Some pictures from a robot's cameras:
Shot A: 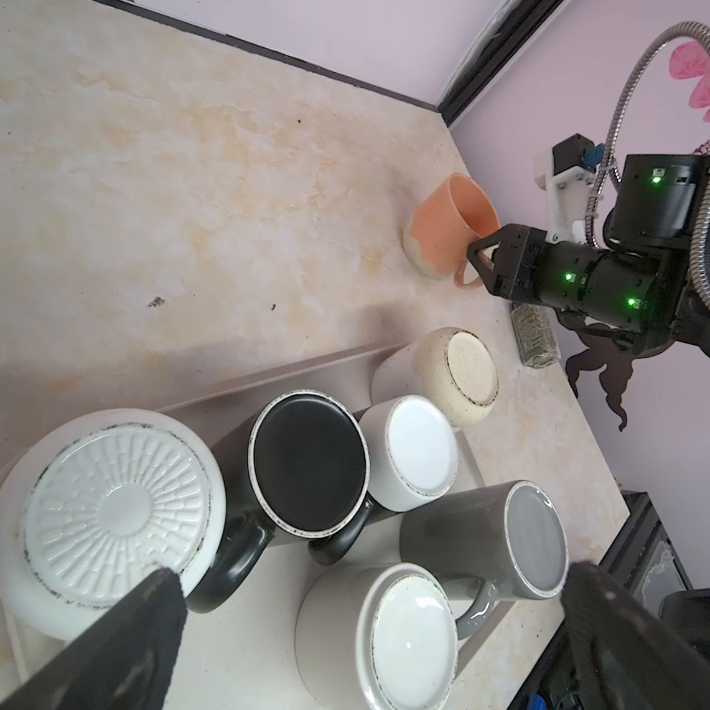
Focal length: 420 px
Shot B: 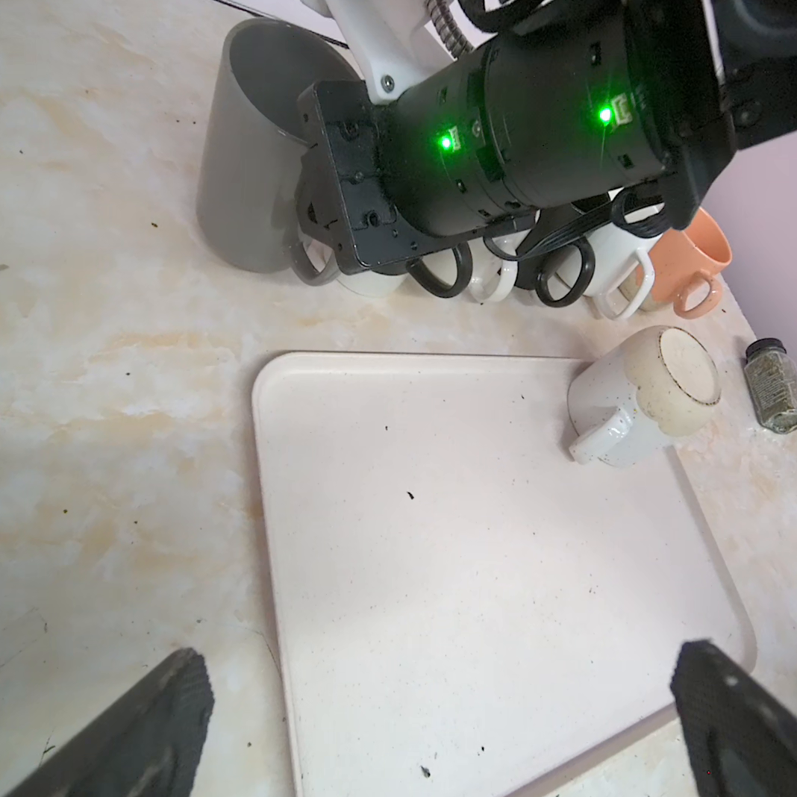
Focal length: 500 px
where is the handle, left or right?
right
